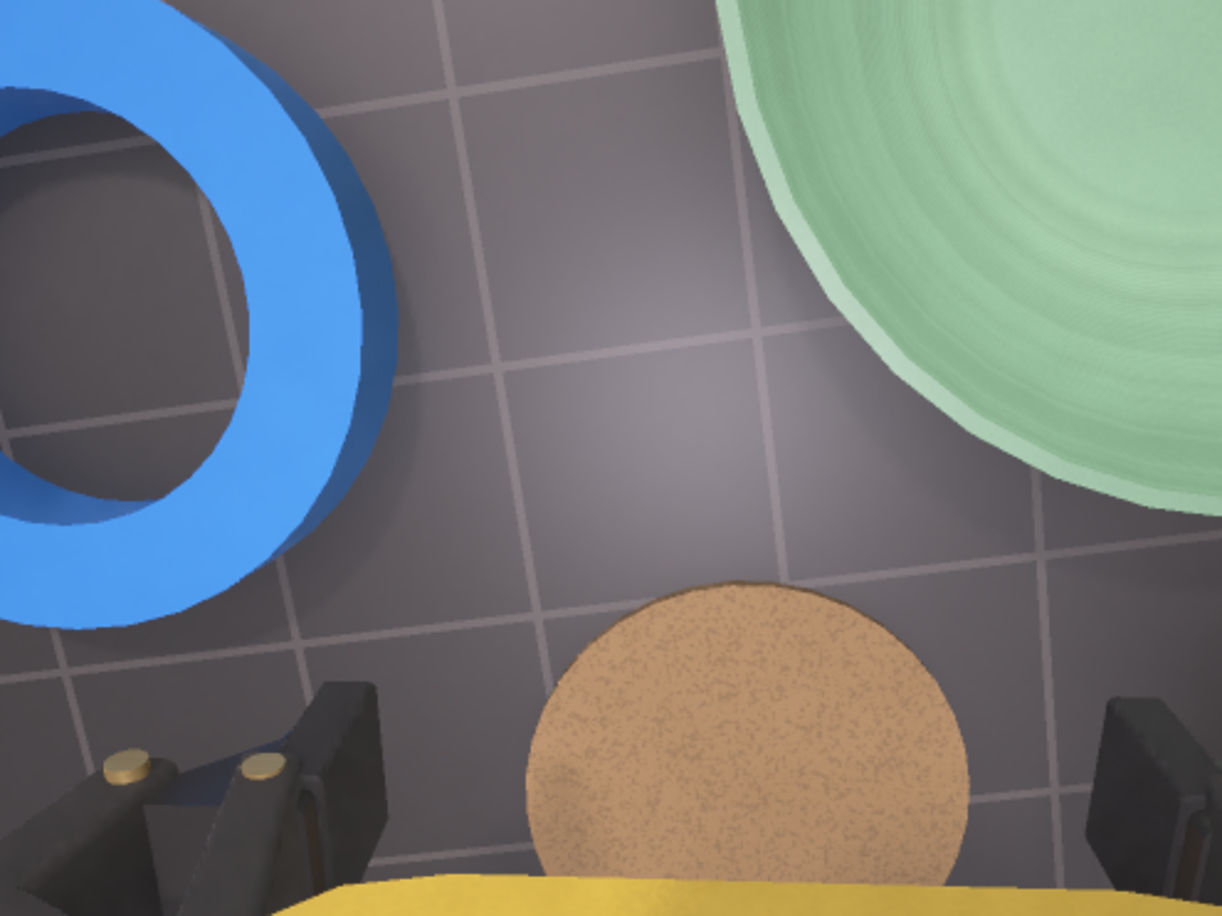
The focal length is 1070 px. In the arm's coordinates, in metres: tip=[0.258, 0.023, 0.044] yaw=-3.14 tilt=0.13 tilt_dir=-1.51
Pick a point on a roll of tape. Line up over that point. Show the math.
Roll of tape: pixel (282, 220)
Where the gripper would land: (720, 597)
Gap right in the picture ≈ -0.077 m
Gap up in the picture ≈ 0.071 m
Picture right, in the arm's axes = (cos(yaw), sin(yaw)) = (cos(-3.14), sin(-3.14)) = (-1.000, -0.002)
Picture up, in the arm's axes = (-sin(yaw), cos(yaw)) = (0.002, -1.000)
Move = gap right * picture right + gap up * picture up = -0.077 * (-1.000, -0.002) + 0.071 * (0.002, -1.000) = (0.077, -0.071) m
Goal = tip + move = (0.258, 0.023) + (0.077, -0.071) = (0.335, -0.048) m
Distance to move = sqrt(0.077^2 + (-0.071)^2) = 0.105 m
Lined up before the move (within 0.02 m)? 0.105 >= 0.02, so no
